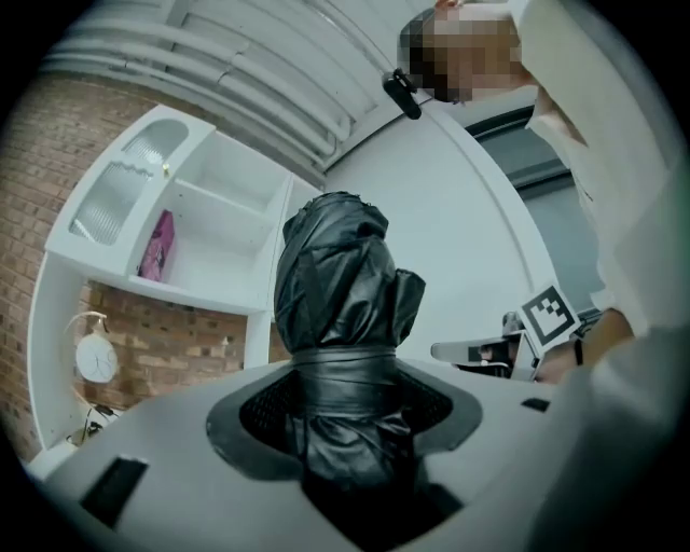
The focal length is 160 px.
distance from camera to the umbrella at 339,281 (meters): 0.087
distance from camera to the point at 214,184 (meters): 0.630
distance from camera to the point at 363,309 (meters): 0.086
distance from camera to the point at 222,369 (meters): 0.574
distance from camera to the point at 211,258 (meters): 0.595
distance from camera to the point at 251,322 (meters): 0.584
